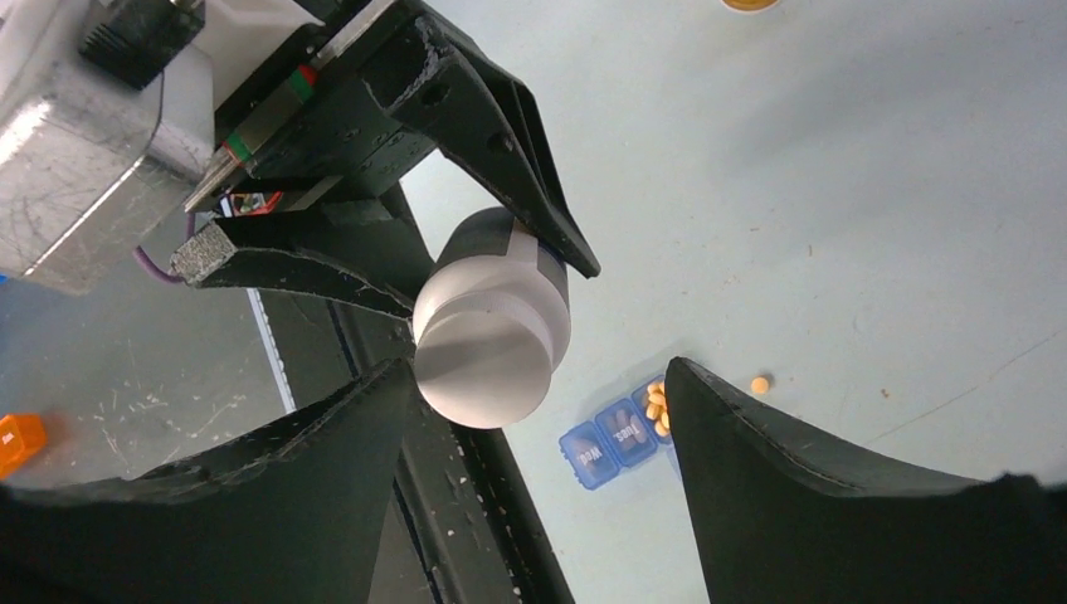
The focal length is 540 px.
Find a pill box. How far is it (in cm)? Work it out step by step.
Pixel: (583, 446)
Edge pixels: (573, 428), (605, 482)
Span in pixels = sqrt((605 - 573)**2 + (482 - 428)**2) = 63 px
True span ~ 4.0 cm
Depth = focal length * true span / span in pixels = 540 * 4.0 / 63 = 34.3 cm
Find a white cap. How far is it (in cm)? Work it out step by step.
Pixel: (483, 352)
Edge pixels: (414, 359), (553, 359)
Span in pixels = 553 - 414 = 139 px
True span ~ 3.8 cm
Depth = focal length * true span / span in pixels = 540 * 3.8 / 139 = 14.8 cm
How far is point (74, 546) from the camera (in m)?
0.046
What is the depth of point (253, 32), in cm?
11.1
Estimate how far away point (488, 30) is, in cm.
43.8
